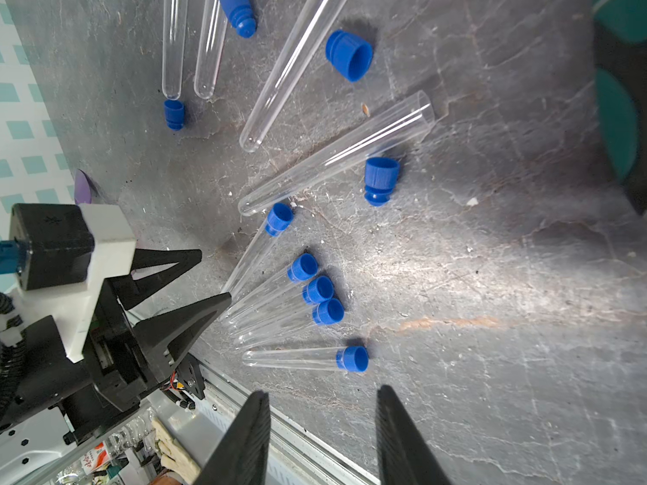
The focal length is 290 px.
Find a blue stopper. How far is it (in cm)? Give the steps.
Pixel: (350, 52)
Opposite edges: (329, 36), (367, 69)
Span in pixels = sqrt((367 - 329)**2 + (69 - 36)**2) = 50 px
Actual span ~ 2.2 cm
Depth = focal length * actual span / span in pixels = 290 * 2.2 / 50 = 12.8 cm
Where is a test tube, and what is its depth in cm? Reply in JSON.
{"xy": [404, 122], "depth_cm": 13.6}
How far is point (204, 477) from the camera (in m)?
0.066
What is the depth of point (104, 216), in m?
0.162
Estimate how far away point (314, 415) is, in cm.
27.1
